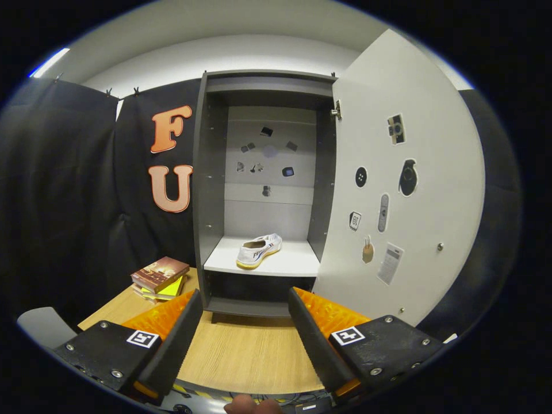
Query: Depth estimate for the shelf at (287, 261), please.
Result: about 554 mm
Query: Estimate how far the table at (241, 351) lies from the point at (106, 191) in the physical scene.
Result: about 1153 mm
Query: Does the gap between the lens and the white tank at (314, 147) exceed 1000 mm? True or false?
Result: not found
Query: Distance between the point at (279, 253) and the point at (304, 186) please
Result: about 314 mm
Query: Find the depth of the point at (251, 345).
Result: about 456 mm
